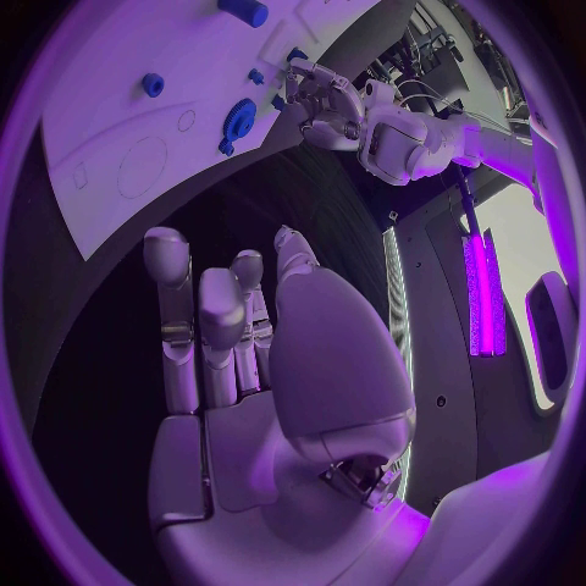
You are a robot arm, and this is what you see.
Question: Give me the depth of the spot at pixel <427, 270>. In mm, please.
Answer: 1347 mm

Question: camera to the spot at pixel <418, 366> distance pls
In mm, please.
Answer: 1033 mm

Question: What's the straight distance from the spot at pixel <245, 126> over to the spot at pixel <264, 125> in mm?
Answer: 107 mm

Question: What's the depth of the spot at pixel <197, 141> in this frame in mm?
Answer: 162 mm

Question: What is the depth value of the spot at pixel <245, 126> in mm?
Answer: 202 mm

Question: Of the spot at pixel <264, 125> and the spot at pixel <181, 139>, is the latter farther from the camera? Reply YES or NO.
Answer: NO

